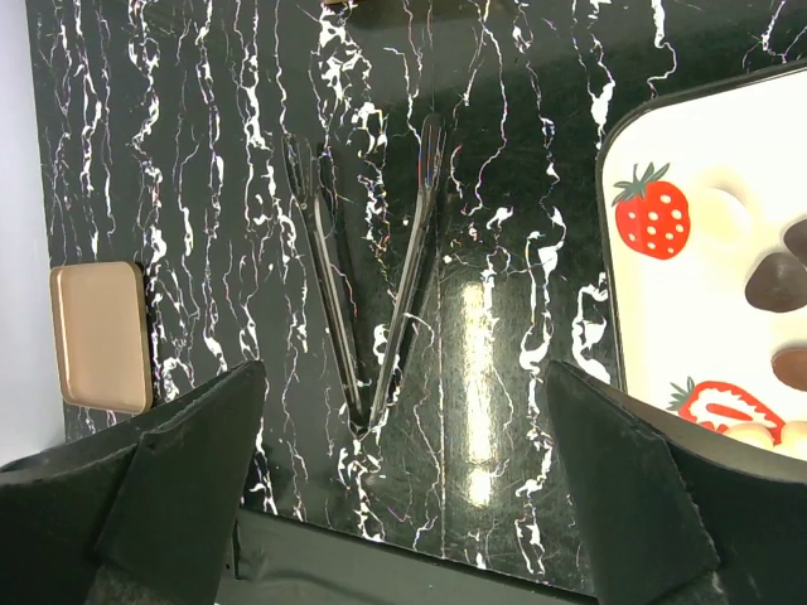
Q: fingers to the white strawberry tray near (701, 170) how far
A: 26.7cm
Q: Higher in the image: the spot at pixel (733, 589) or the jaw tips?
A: the jaw tips
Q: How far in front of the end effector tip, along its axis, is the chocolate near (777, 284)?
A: 11.8cm
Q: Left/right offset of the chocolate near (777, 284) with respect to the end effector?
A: right 22.4cm
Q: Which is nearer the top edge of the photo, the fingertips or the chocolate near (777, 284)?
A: the chocolate near (777, 284)
